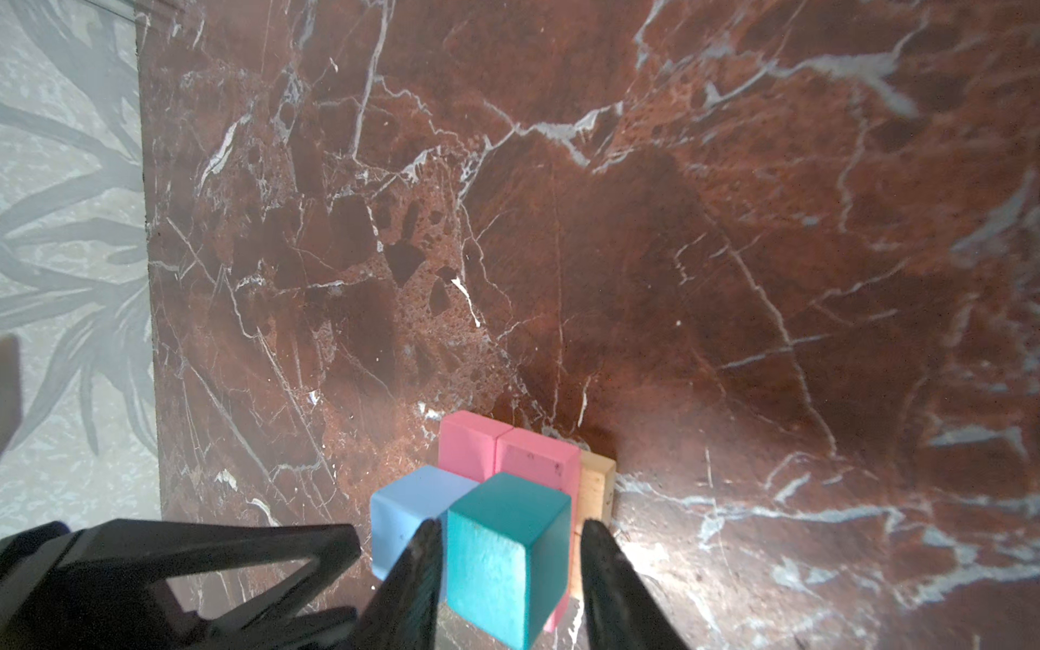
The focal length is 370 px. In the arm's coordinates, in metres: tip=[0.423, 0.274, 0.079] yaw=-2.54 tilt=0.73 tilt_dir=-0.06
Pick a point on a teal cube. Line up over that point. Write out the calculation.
Teal cube: at (511, 520)
Going straight down, the gripper lands at: (534, 508)
Error right in the picture: about -0.004 m
Error up in the picture: about -0.003 m
Picture right, in the arm's axes = (cos(yaw), sin(yaw)) = (cos(-2.54), sin(-2.54)) = (-0.824, -0.566)
Picture up, in the arm's axes = (-sin(yaw), cos(yaw)) = (0.566, -0.824)
Move = error right * picture right + error up * picture up = -0.004 * (-0.824, -0.566) + (-0.003) * (0.566, -0.824) = (0.002, 0.005) m
New position = tip + move = (0.423, 0.274) + (0.002, 0.005) = (0.425, 0.279) m
Distance to move = sqrt(0.002^2 + 0.005^2) = 0.005 m
Lined up before moving (within 0.02 m)? 0.005 < 0.02, so yes
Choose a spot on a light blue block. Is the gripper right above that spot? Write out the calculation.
Light blue block: at (417, 499)
Going straight down, the gripper lands at: (534, 508)
Error right in the picture: about -0.044 m
Error up in the picture: about -0.007 m, ignoring height (the point only appears above the landing spot because of the viewpoint)
Picture right, in the arm's axes = (cos(yaw), sin(yaw)) = (cos(-2.54), sin(-2.54)) = (-0.824, -0.566)
Picture up, in the arm's axes = (-sin(yaw), cos(yaw)) = (0.566, -0.824)
Move = error right * picture right + error up * picture up = -0.044 * (-0.824, -0.566) + (-0.007) * (0.566, -0.824) = (0.032, 0.031) m
New position = tip + move = (0.423, 0.274) + (0.032, 0.031) = (0.455, 0.305) m
Distance to move = sqrt(0.032^2 + 0.031^2) = 0.045 m
Lined up (within 0.02 m)? 0.045 >= 0.02, so no
